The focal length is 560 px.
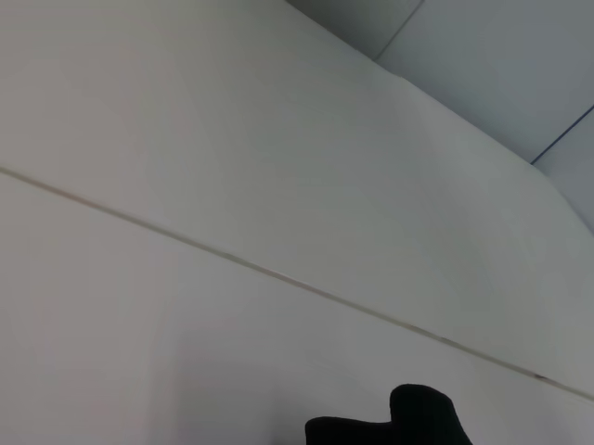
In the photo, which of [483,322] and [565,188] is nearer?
[483,322]

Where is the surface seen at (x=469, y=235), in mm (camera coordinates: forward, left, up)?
(579, -182, -10)

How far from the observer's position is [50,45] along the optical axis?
1.137 feet

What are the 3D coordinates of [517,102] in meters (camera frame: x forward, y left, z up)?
(0.999, -0.397, 0.217)

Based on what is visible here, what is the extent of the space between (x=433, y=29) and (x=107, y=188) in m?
0.73

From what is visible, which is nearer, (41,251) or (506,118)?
(41,251)

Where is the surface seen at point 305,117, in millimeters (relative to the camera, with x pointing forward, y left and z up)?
(528, -15, 102)

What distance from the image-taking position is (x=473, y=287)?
49.3 centimetres

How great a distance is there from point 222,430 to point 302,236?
6.58 inches

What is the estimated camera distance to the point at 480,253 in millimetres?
563

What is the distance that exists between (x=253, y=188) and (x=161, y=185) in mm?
77

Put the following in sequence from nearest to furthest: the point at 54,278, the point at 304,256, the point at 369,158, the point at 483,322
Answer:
the point at 54,278 < the point at 304,256 < the point at 483,322 < the point at 369,158

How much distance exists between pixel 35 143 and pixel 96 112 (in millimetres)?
56

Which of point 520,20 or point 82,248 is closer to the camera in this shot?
point 82,248

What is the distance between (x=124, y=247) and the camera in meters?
0.27

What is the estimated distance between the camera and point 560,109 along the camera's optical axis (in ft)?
3.35

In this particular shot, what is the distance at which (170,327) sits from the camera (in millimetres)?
249

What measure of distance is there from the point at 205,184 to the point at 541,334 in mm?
348

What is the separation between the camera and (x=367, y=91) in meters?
0.72

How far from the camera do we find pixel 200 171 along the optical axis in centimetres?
35.3

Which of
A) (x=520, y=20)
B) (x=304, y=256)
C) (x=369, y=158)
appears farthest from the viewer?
(x=520, y=20)

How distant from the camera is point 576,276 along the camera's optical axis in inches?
28.34

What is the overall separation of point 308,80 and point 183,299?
0.40 m
